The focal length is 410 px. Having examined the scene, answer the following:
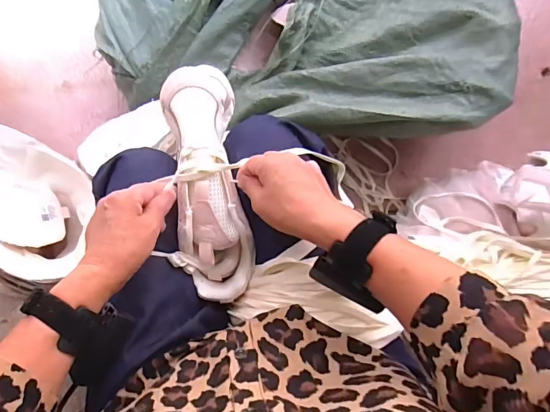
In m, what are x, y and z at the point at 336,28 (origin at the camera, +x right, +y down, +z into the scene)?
(0.104, -0.321, 0.770)

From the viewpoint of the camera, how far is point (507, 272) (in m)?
0.73

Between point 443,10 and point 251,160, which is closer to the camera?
point 251,160

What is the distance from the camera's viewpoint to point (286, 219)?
358 mm

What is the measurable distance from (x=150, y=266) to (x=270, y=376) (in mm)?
177

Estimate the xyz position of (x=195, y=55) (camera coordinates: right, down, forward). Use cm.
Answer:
(-15.1, -27.9, 74.3)

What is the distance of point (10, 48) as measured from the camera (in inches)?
35.71

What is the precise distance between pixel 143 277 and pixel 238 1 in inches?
21.47

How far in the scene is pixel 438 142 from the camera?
965mm

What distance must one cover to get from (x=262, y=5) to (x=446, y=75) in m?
0.33

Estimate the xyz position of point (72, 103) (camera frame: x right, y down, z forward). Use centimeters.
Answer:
(-47.6, -24.0, 89.4)

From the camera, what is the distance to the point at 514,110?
3.151ft

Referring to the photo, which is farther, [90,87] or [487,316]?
[90,87]

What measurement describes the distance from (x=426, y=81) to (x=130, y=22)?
0.54m

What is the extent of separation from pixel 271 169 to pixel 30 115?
0.78 meters

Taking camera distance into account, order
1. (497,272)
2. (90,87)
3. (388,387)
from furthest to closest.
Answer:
1. (90,87)
2. (497,272)
3. (388,387)

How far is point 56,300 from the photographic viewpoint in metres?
0.29

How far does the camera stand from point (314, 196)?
1.192 ft

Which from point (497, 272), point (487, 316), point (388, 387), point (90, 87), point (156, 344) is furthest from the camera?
point (90, 87)

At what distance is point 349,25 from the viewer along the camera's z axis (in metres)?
0.77

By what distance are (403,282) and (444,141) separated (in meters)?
0.74

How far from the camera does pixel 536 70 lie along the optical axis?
3.214 feet
